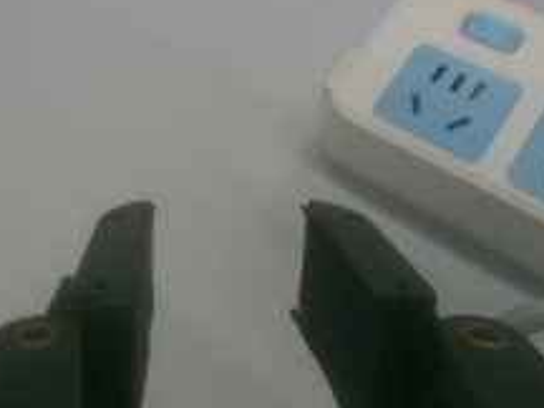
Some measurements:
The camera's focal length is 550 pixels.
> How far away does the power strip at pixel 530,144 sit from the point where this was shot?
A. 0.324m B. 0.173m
B.
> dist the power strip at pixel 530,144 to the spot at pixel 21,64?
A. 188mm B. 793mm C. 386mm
A.
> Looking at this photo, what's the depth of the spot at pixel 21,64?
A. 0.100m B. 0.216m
B.
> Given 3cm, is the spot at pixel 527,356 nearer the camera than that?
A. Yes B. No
B.
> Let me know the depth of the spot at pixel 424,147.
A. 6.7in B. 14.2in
A.
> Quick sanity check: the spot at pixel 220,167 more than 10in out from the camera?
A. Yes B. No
B.
